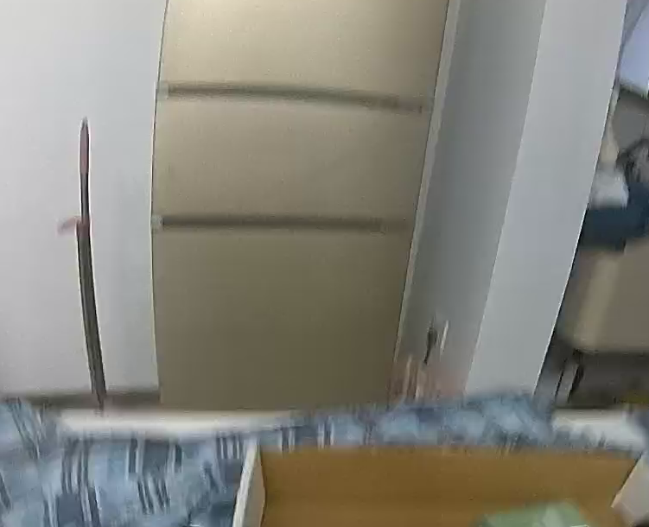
need distance point [483, 445] to point [529, 321]
Report lengths in metres.

1.077 m

Which is at less depth: point [435, 288] or point [529, 321]?

point [529, 321]

Which one is farther, camera-wise: point [18, 323] or point [243, 108]?

point [18, 323]

